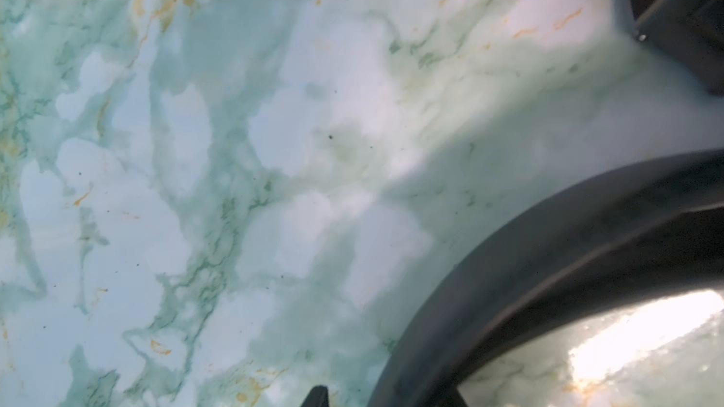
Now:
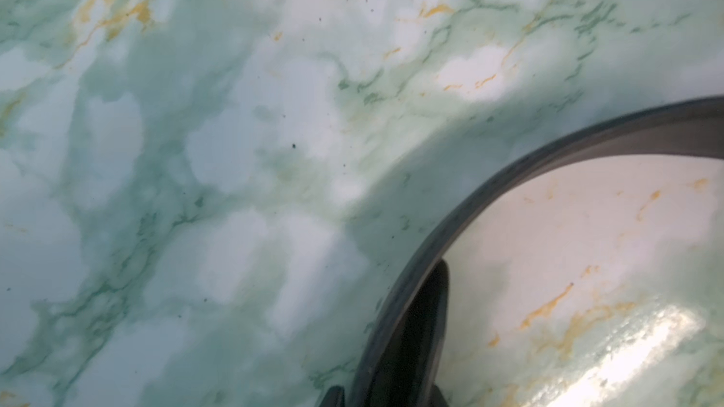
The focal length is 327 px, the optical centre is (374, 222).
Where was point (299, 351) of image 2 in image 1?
[371, 321]
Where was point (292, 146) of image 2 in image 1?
[346, 123]
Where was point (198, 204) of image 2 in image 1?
[267, 188]
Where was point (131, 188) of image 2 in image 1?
[209, 176]
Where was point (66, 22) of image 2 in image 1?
[126, 18]
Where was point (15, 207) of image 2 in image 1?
[127, 198]
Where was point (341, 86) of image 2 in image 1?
[392, 49]
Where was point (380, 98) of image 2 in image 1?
[437, 58]
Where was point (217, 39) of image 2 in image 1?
[260, 12]
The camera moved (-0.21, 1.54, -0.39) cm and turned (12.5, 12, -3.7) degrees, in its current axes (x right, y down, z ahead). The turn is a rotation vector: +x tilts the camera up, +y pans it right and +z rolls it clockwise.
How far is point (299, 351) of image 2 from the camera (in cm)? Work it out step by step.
Match in image 1: (371, 321)
Lens distortion: small, but non-square pixels can throw off triangulation
Depth: about 10.1 cm
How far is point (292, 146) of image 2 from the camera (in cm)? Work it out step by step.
Match in image 1: (346, 123)
Lens distortion: small
Without the rotation = (346, 123) rotated by (-12.5, -12, 3.7) degrees = (281, 191)
Shift in y = 191 - 146 = 45 px
Pixels from centre = 191 - 222 = -31 px
Depth = (focal length * move down - pixels from centre * move ahead) / shift = (327 * 1.54 - (-31) * (-0.39)) / 45 = (503.58 - 12.09) / 45 = 491.49 / 45 = 10.9 cm
